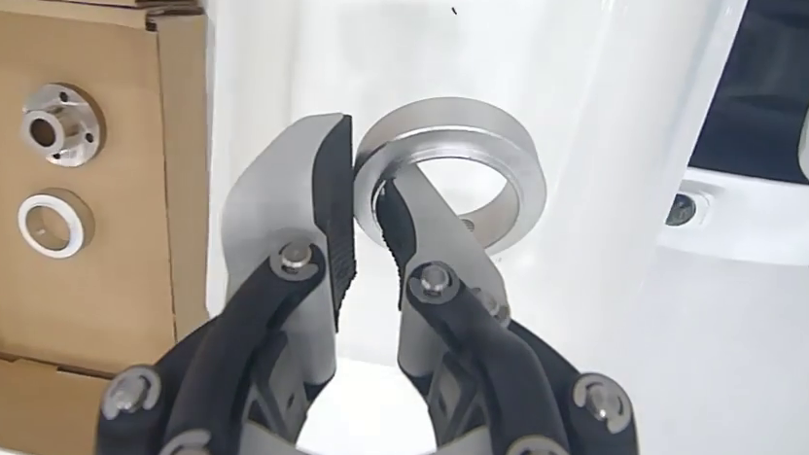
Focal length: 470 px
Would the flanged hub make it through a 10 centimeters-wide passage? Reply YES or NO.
YES.
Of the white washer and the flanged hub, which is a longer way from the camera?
The white washer.
